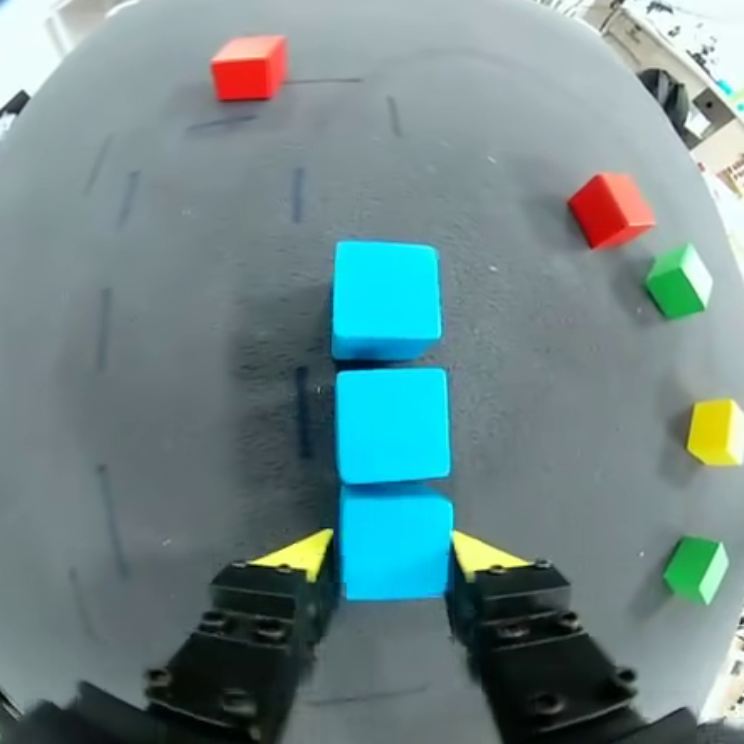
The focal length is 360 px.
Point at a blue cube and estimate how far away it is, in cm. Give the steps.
Position in the image: (386, 288)
Opposite edges: (334, 301), (440, 301)
Apparent size = 440 - 334 = 106 px
Physical size: about 3.0 cm
Distance = focal length * physical size / apparent size = 360 * 3.0 / 106 = 10.2 cm
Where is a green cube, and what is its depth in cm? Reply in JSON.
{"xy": [679, 280], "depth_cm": 13.2}
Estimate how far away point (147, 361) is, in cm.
10.9
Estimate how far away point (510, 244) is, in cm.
13.9
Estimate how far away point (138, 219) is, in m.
0.11
